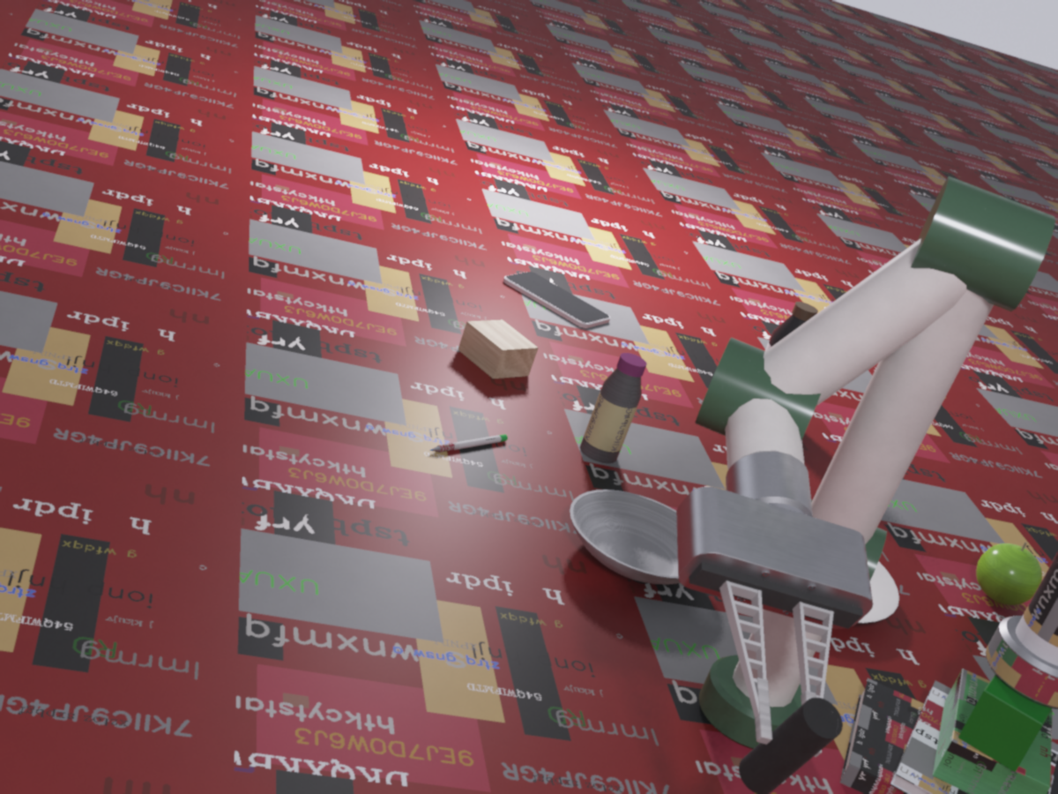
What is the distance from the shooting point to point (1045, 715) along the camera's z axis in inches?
45.34

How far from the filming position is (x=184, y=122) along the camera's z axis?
2.159 meters

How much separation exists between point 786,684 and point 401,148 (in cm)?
140.9

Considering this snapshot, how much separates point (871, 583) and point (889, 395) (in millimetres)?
505

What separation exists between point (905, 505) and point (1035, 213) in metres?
0.814

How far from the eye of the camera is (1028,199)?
11.860 ft

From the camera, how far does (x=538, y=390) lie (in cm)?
170.1

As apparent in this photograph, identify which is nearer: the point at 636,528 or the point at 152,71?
the point at 636,528

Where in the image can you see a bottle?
(614, 410)

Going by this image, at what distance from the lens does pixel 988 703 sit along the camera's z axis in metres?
1.158

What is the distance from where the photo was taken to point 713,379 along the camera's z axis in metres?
1.033

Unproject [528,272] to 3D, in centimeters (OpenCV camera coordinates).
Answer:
(-0.1, -17.3, 202.0)

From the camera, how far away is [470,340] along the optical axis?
5.625 feet

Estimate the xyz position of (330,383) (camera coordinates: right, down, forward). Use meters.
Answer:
(-0.212, -0.015, 1.552)

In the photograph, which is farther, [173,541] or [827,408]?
[827,408]

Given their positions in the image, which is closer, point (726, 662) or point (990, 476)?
point (726, 662)

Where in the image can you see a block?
(497,348)

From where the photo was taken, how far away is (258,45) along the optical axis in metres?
2.667

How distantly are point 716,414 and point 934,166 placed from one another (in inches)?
109.75
